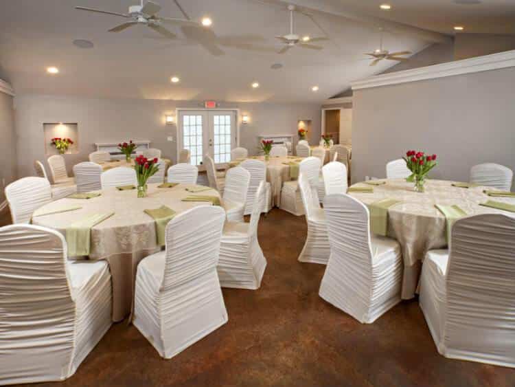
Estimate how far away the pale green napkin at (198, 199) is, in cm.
334.6
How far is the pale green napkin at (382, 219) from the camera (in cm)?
301.2
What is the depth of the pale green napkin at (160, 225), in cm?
270.3
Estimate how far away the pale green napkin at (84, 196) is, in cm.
344.7
